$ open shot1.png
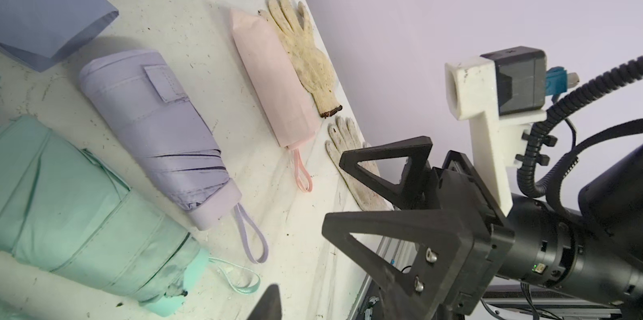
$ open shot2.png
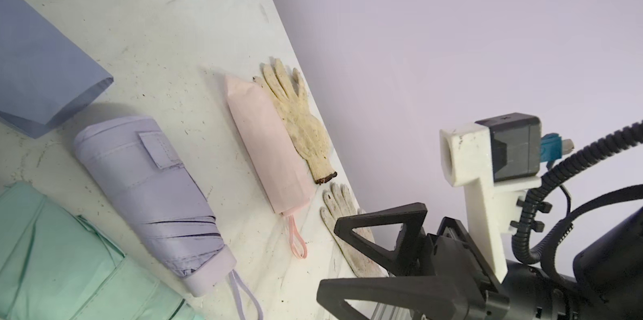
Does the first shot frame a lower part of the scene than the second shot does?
yes

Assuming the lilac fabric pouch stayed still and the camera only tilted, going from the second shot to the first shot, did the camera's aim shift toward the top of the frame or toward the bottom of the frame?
toward the bottom of the frame

